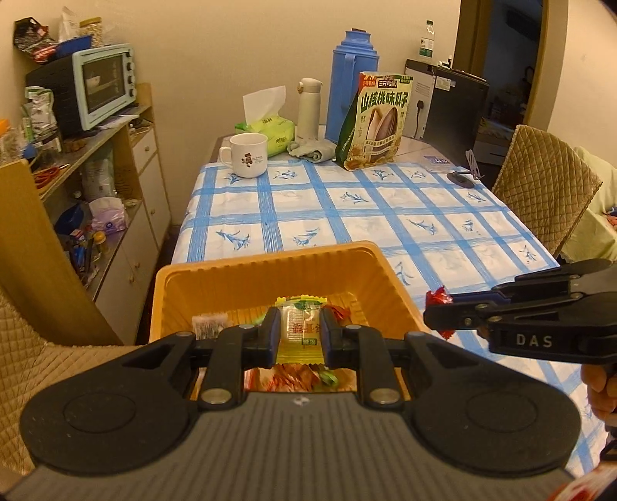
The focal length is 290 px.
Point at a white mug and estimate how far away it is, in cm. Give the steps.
Position in the image: (249, 154)
Opposite edges: (219, 155), (267, 155)
Span in the image = 267 - 219 = 48 px
Real span ≈ 10.3 cm
Depth = focal length × real span / span in the image = 290 × 10.3 / 48 = 62.2 cm
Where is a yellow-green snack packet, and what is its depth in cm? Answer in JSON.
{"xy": [301, 332], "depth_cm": 13.8}
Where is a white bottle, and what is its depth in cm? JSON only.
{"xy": [309, 108], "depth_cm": 77.8}
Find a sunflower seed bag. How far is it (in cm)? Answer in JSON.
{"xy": [380, 123], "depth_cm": 63.2}
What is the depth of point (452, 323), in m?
0.170
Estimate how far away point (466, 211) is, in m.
0.579
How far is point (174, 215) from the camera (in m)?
1.501
